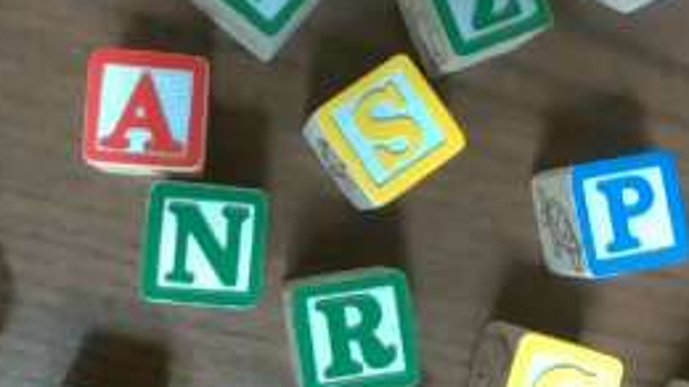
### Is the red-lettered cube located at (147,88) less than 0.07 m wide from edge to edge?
yep

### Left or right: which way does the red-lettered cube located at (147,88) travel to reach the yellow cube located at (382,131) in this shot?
right

